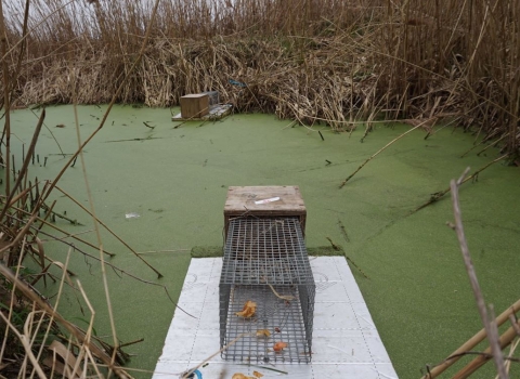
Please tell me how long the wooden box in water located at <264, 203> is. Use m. about 0.30 m
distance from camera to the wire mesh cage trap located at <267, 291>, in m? about 2.31 m
